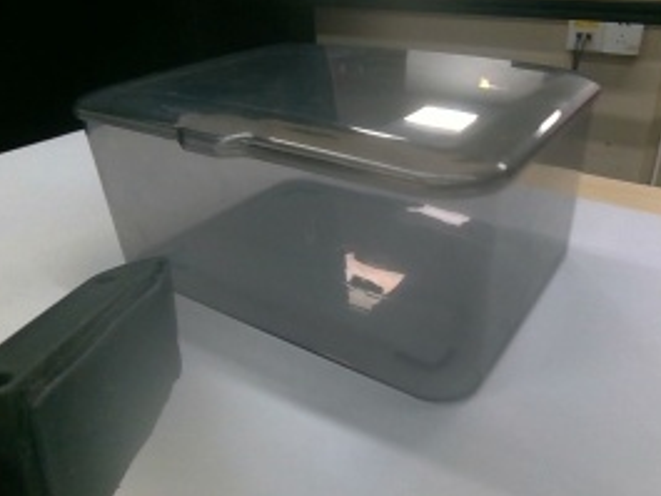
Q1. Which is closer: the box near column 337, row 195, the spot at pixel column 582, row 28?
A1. The box near column 337, row 195

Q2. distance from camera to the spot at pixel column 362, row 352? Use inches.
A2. Approximately 9.3 inches

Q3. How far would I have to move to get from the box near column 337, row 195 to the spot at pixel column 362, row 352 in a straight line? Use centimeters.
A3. Approximately 7.3 centimeters

